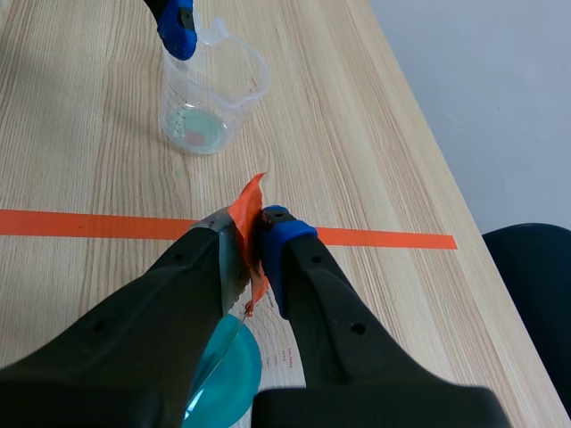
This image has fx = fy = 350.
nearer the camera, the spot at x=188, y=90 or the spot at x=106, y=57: the spot at x=188, y=90
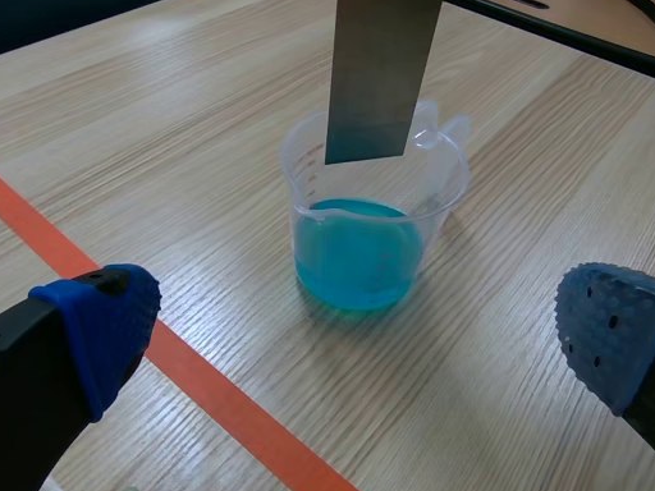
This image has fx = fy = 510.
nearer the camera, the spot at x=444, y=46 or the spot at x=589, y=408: the spot at x=589, y=408
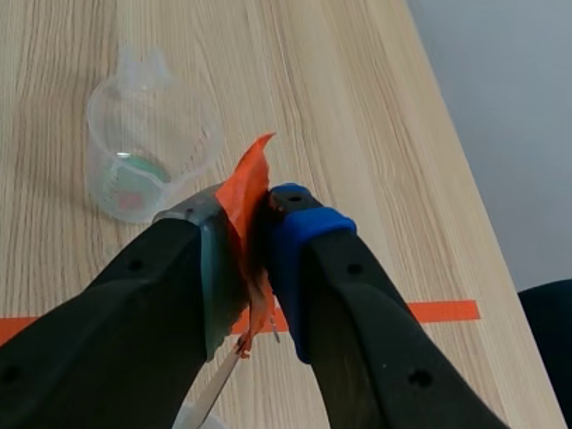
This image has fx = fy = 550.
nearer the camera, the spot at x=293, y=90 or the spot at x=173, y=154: the spot at x=173, y=154
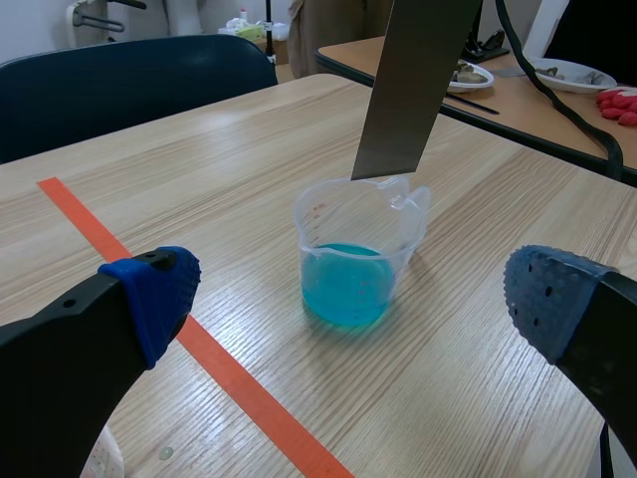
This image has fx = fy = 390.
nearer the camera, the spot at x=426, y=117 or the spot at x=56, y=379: the spot at x=56, y=379
